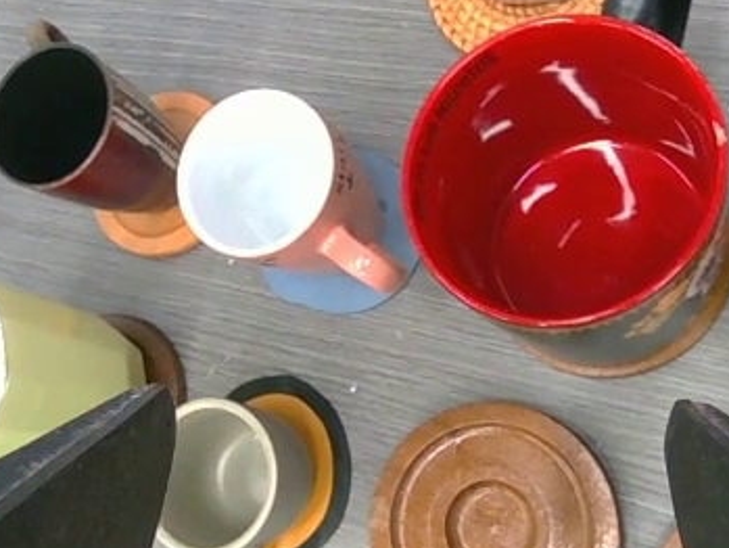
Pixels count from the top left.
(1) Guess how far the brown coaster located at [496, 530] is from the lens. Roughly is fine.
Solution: ~38 centimeters.
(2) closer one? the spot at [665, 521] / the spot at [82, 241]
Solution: The spot at [665, 521].
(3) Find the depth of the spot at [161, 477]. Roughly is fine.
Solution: ~15 centimeters.
